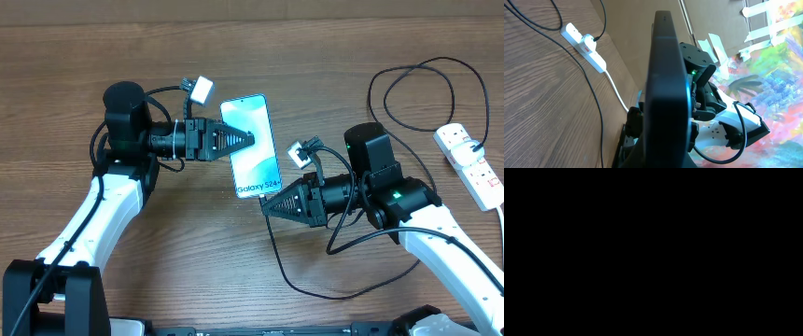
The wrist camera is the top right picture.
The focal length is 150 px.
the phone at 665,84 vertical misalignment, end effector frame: 4.9 cm up
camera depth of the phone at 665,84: 5.2 cm
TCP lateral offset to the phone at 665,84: 0.5 cm right
